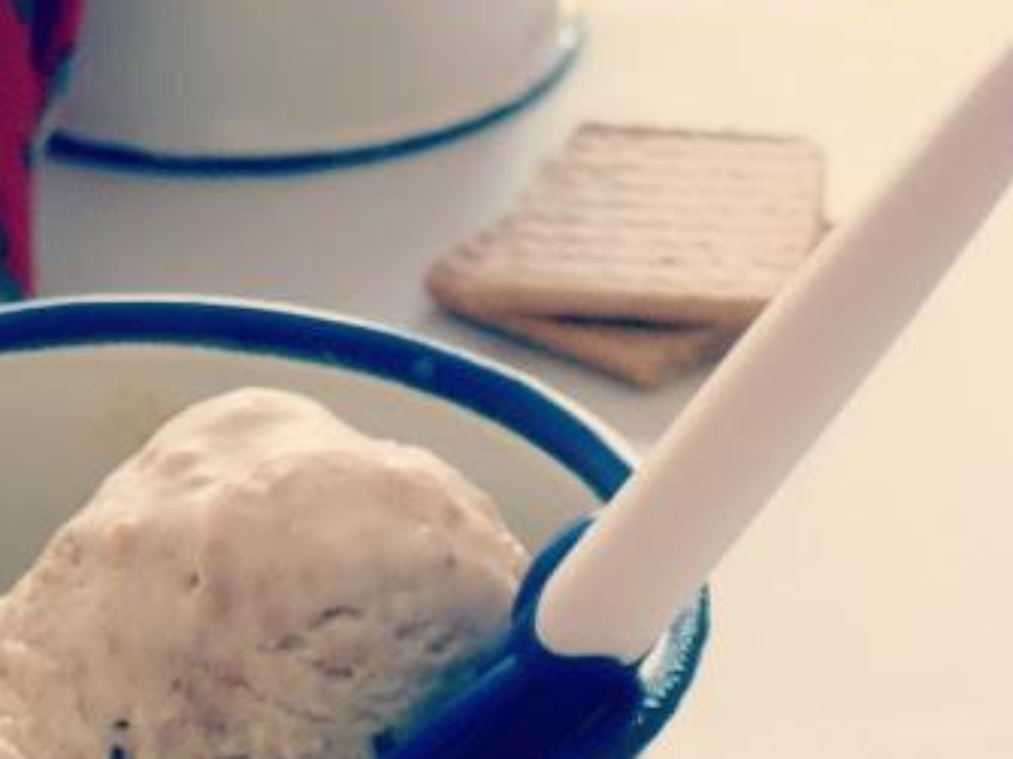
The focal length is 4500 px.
Query: Distance, the square biscuit at column 645, row 231 to the ice cream scoop at column 164, row 660? Roughly is fine.
Result: Just about 0.25 m.
Query: I want to know how far the square biscuit at column 645, row 231 is from the camera. Roughly is fine.
Result: Estimated at 0.62 m.
